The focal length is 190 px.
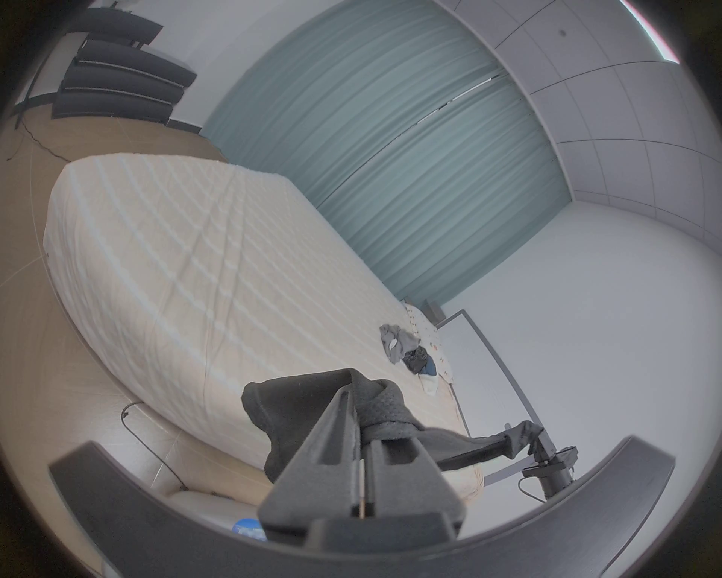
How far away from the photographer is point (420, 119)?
134.8cm

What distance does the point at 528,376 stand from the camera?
950mm

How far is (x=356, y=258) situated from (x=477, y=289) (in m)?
1.395

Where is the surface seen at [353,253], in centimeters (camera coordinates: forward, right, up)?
(155.7, -5.5, 28.7)

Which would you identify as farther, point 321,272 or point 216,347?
point 321,272

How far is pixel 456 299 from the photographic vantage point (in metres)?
2.076

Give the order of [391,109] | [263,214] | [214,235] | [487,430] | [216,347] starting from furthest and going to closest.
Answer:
[391,109] → [487,430] → [263,214] → [214,235] → [216,347]

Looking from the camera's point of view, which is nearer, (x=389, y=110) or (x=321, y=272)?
(x=321, y=272)

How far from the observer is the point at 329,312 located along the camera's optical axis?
0.680m

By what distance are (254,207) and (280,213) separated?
18.1cm

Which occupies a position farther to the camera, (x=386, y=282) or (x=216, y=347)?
(x=386, y=282)

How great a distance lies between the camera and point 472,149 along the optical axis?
1.428 metres

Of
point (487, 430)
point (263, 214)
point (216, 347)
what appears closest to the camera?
point (216, 347)

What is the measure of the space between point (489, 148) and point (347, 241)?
168.5 centimetres

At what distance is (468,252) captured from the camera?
1.881m

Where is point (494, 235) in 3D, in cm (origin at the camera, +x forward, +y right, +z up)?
(178.9, 142.7, 56.3)

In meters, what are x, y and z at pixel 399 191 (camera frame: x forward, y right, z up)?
(1.638, 0.354, 0.881)

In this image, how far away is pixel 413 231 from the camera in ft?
5.881

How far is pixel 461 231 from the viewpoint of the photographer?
1.785 meters

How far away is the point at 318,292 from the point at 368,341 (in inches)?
11.13

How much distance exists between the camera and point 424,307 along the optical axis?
7.192 ft

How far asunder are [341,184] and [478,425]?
214.4 centimetres

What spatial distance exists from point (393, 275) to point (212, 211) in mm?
1732
